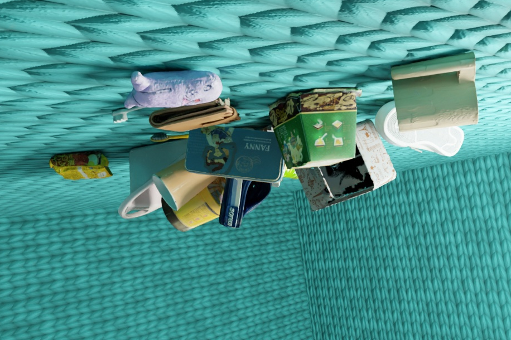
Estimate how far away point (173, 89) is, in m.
0.54
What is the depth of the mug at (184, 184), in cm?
94.4
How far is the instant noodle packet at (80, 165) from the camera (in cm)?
104.2
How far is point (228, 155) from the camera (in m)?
0.85
